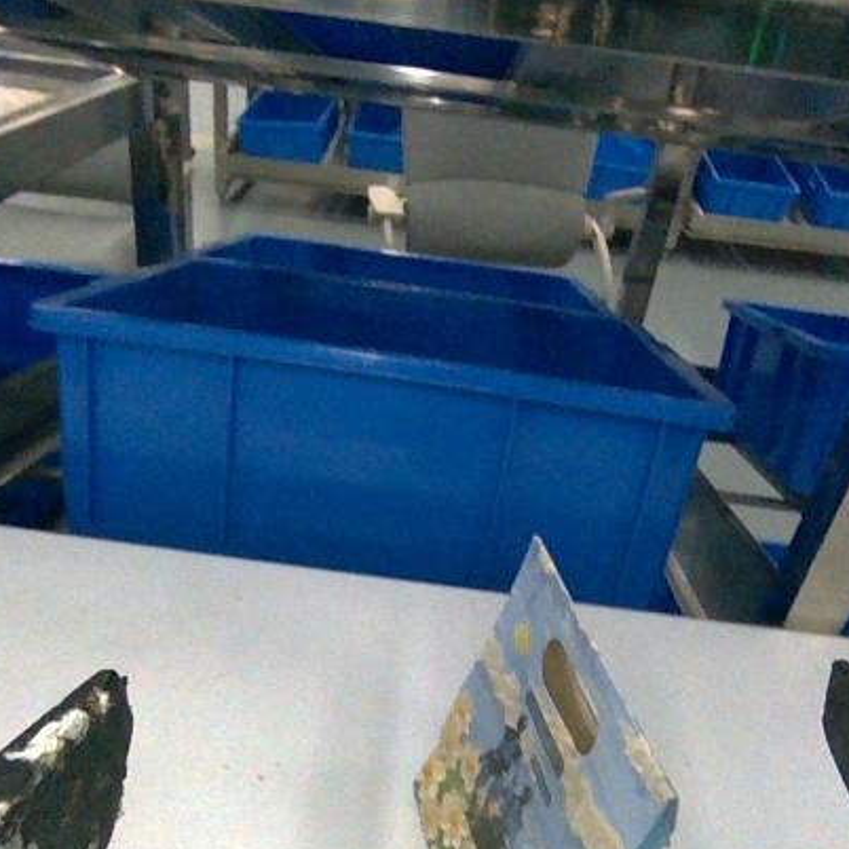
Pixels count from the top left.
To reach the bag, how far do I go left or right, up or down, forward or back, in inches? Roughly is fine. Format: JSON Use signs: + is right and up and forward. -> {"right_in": 1, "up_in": -7, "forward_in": 5}
